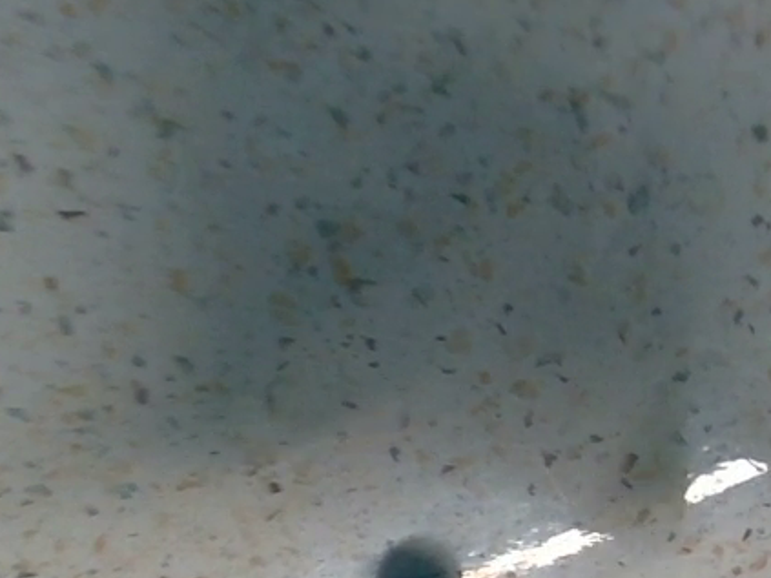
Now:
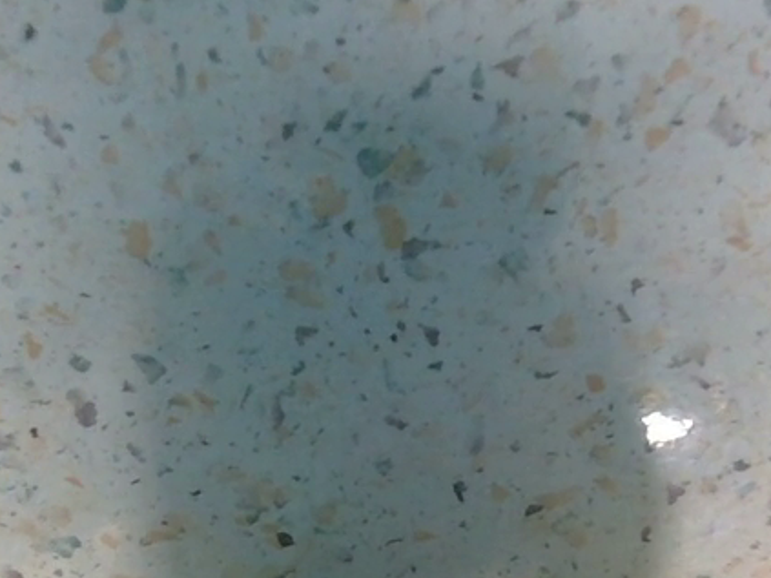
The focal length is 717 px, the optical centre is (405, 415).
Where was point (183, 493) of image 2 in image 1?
[206, 453]
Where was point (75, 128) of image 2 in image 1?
[140, 210]
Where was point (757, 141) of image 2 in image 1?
[582, 211]
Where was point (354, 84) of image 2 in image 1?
[313, 180]
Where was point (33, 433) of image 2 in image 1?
[107, 409]
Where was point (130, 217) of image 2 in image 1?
[173, 265]
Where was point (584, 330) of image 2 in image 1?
[474, 340]
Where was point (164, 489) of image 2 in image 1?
[193, 450]
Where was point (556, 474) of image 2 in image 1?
[462, 443]
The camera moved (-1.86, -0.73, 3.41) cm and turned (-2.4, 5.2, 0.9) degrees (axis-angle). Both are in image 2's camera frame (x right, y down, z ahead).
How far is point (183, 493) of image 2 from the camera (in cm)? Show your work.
Match in image 1: (206, 453)
Lens distortion: small
Without the rotation = (206, 453) rotated by (2.4, -5.2, -0.9) degrees = (135, 427)
Shift in y = 427 − 493 = -66 px
Pixels from centre = 427 − 415 = 12 px
Depth = (focal length × move down − pixels from centre × move ahead) / shift = (717 × (-0.73) − 12 × 3.41) / (-66) = (-523.41 − 40.92) / (-66) = -564.33 / (-66) = 8.6 cm
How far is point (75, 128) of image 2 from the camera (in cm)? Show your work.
Match in image 1: (140, 210)
Lens distortion: small
Without the rotation = (140, 210) rotated by (2.4, -5.2, -0.9) degrees = (55, 173)
Shift in y = 173 − 128 = 45 px
Pixels from centre = 173 − 415 = -242 px
Depth = (focal length × move down − pixels from centre × move ahead) / shift = (717 × (-0.73) − (-242) × 3.41) / 45 = (-523.41 − (-825.22)) / 45 = 301.81 / 45 = 6.7 cm
